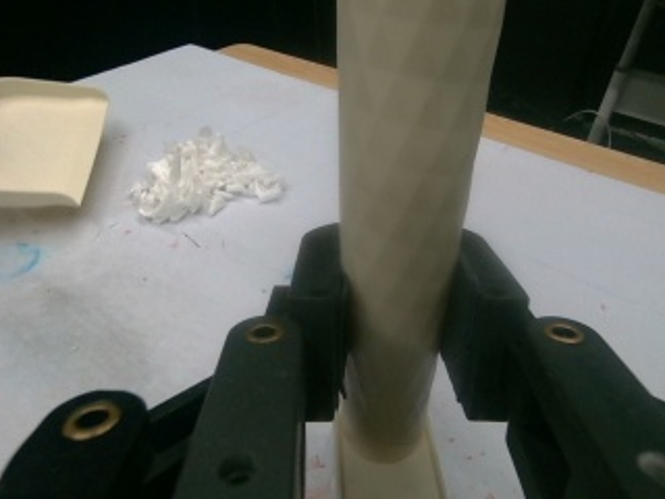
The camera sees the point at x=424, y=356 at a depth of 3.7 in.
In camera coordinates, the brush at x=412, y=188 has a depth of 2.8 in.
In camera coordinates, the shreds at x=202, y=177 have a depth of 15.6 in.
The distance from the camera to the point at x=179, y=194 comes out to 15.0 in.
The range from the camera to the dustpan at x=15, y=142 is 15.5 in.
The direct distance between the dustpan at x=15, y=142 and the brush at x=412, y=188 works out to 17.1 in.
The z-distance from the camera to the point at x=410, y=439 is 5.0 in.
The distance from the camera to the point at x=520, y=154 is 17.0 in.
